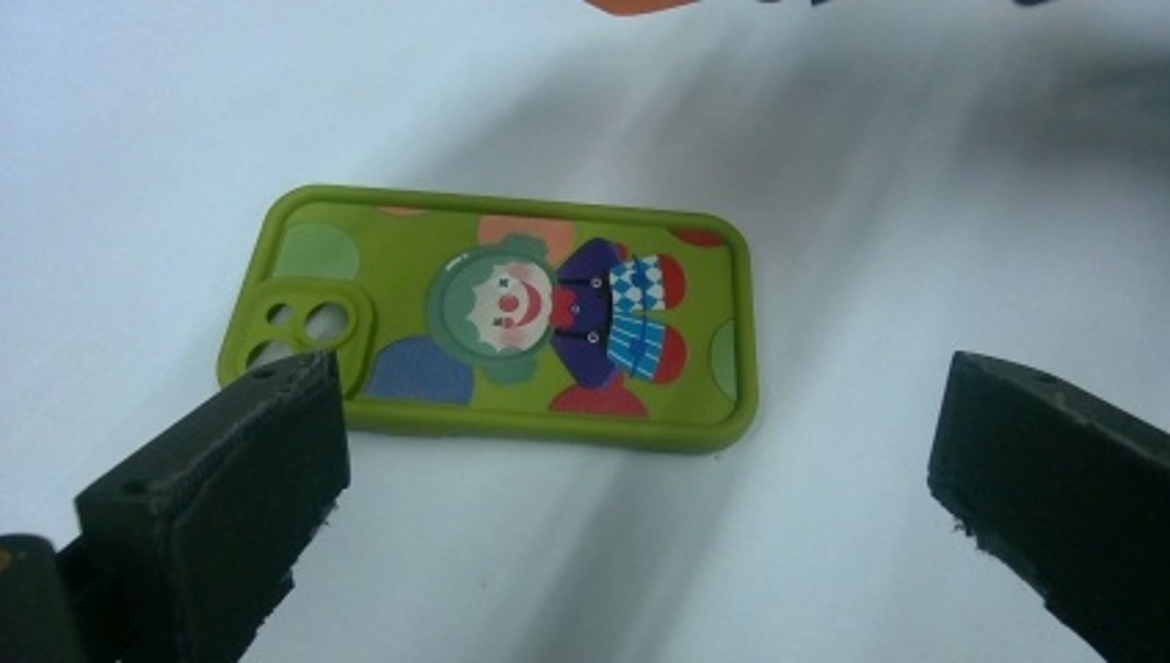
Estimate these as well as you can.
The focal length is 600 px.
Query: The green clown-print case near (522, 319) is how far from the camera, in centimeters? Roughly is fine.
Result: Around 18 centimeters.
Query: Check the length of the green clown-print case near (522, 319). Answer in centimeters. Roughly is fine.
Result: Around 15 centimeters.
